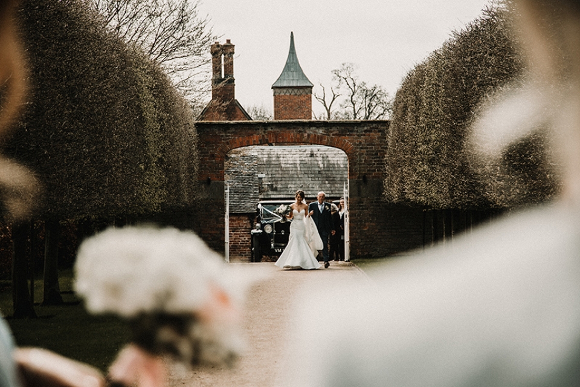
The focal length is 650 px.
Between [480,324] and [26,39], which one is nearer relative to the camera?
[480,324]

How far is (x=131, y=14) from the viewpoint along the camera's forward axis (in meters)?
19.5

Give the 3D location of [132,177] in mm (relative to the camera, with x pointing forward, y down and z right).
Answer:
(11586, -287, -2817)

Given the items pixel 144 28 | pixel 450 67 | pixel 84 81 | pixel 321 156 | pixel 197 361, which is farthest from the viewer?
pixel 321 156

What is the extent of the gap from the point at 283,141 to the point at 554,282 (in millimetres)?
18569

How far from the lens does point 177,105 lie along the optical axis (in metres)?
15.8

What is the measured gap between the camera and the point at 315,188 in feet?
93.7

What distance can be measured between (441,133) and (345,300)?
11837mm

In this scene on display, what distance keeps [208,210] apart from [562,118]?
13102mm

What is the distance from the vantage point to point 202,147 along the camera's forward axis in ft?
62.0

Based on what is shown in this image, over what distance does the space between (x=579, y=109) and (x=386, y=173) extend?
1789 cm

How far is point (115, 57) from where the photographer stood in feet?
36.4

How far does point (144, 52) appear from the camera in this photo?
13867 millimetres

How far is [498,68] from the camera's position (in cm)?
938

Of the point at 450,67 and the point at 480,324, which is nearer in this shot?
the point at 480,324

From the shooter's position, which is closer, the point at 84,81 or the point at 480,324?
the point at 480,324

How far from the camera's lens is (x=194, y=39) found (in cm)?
2120

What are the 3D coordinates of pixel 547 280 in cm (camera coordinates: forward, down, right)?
(68, 9, 27)

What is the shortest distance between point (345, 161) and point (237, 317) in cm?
2930

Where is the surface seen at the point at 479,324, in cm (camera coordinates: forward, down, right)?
(64, 13, 19)

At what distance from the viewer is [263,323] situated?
6688mm

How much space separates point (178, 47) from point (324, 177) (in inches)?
406

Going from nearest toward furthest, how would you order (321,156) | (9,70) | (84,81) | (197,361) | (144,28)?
(197,361)
(9,70)
(84,81)
(144,28)
(321,156)
